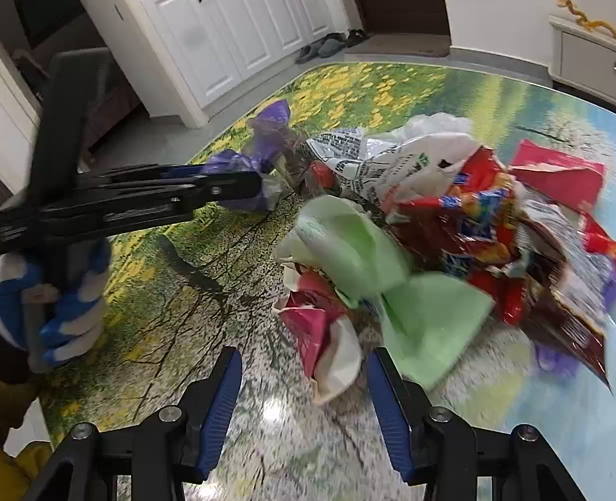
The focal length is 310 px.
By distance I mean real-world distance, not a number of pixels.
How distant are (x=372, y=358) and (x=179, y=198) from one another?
4.70 inches

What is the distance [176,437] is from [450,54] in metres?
2.042

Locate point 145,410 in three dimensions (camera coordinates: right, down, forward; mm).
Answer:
(-104, 101, 158)

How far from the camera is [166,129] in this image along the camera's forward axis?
2.012 m

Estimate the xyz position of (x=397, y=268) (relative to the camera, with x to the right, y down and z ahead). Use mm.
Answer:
(37, 7, 124)

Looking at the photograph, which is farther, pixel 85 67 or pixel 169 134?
pixel 169 134

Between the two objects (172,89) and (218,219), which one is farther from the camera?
(172,89)

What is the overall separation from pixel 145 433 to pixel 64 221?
111 millimetres

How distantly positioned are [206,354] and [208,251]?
0.088 m

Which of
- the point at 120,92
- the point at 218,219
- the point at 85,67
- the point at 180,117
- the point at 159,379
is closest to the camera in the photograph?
the point at 85,67

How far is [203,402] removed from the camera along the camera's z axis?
0.253ft

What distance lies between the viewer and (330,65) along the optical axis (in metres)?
0.435

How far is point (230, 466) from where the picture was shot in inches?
4.92

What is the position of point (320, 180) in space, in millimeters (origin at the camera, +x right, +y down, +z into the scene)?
(7, -40, 173)

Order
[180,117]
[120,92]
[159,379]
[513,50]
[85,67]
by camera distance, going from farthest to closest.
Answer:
[120,92] > [180,117] > [513,50] > [159,379] > [85,67]

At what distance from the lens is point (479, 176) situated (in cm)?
12.8

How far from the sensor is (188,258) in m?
0.236

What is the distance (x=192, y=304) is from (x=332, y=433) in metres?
0.130

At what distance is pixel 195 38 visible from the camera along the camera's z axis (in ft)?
4.646

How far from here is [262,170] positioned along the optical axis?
21.7 cm

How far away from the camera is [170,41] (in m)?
1.312

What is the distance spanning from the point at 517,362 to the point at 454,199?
0.083 m

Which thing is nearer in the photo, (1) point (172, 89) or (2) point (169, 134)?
(1) point (172, 89)
